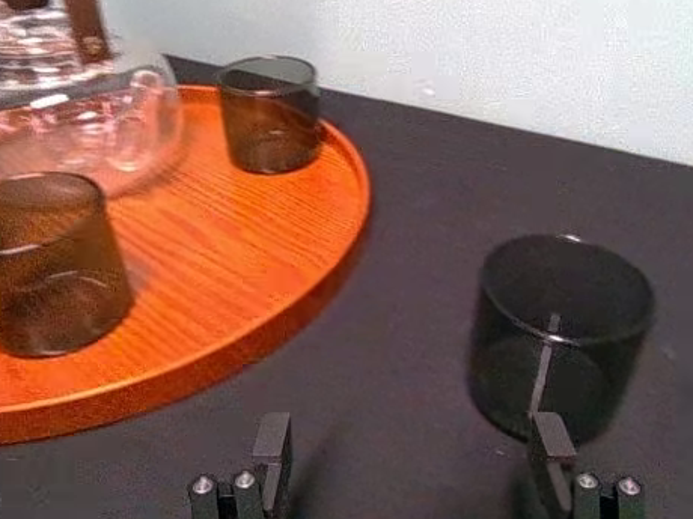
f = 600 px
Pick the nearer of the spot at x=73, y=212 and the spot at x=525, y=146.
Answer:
The spot at x=73, y=212
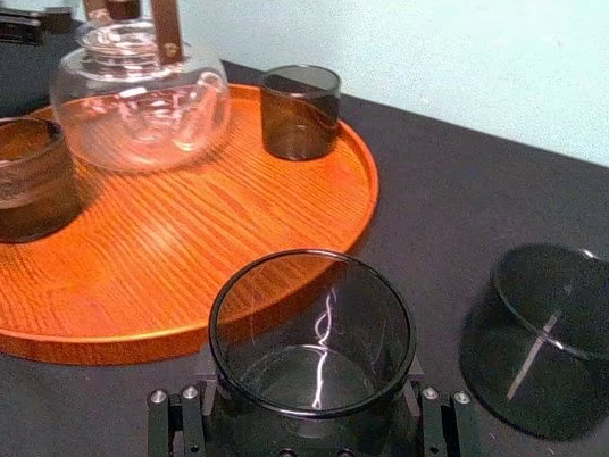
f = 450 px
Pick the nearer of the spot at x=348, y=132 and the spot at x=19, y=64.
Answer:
The spot at x=348, y=132
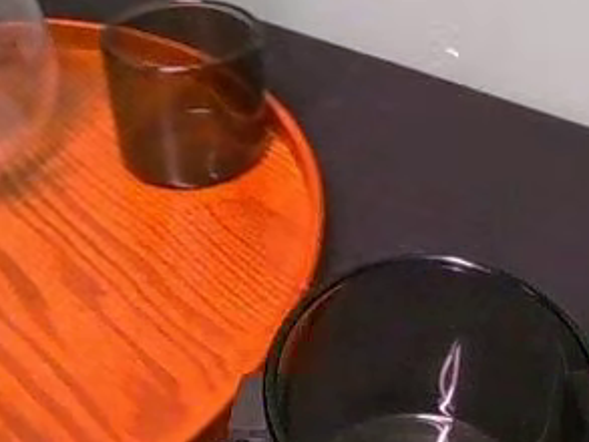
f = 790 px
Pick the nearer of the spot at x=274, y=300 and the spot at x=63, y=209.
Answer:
The spot at x=274, y=300
